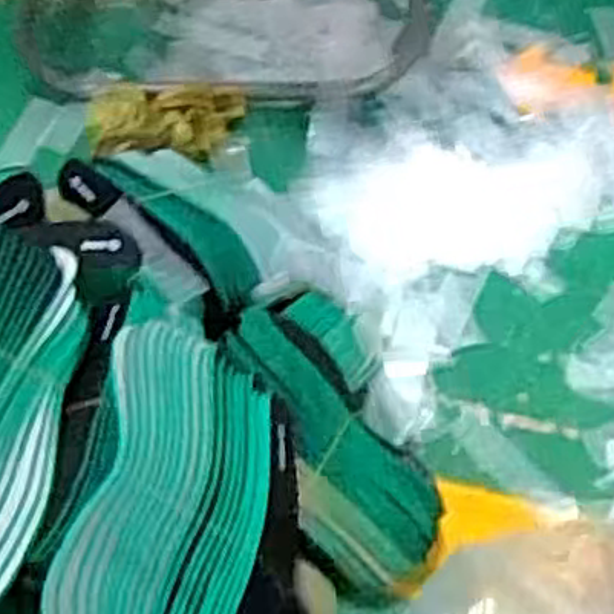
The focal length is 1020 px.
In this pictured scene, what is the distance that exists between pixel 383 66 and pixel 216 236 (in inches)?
17.78

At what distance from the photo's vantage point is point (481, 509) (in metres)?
1.034

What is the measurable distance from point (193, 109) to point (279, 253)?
0.877ft

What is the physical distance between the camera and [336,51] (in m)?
1.457

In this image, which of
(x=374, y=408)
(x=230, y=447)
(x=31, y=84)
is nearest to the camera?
(x=230, y=447)

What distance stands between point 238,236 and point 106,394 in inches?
14.63

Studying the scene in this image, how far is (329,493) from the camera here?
93.1 cm

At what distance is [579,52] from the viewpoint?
60.85 inches

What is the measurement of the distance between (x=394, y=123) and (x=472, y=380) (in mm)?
412

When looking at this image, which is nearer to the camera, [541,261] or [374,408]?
[374,408]

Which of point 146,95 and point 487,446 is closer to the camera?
point 487,446

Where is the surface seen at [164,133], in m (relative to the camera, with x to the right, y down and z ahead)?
(-0.176, -0.214, 1.250)

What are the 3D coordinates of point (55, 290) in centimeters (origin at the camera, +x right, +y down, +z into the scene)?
(-21.8, -1.4, 87.6)

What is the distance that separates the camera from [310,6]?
152.6cm

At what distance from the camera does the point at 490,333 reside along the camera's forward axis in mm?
1194

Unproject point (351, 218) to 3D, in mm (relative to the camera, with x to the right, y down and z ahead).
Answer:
(54, -109, 1250)

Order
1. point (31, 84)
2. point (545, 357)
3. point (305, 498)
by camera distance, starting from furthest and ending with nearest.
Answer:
point (31, 84) → point (545, 357) → point (305, 498)

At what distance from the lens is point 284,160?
4.315ft

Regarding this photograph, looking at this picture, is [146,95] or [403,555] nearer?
[403,555]

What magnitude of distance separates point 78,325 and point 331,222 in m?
0.440

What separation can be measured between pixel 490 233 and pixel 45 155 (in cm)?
56.9

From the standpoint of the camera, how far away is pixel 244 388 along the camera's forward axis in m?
0.877

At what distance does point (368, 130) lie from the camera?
1379mm
